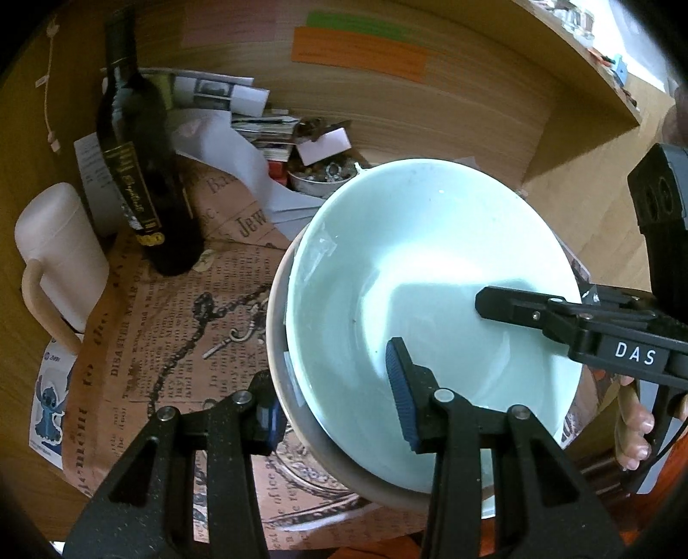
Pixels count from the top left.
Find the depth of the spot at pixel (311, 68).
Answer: 29.9 centimetres
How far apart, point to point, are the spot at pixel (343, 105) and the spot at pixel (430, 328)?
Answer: 37.1 centimetres
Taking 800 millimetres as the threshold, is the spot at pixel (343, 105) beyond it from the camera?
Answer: nope
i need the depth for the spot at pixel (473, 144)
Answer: 41.8 centimetres
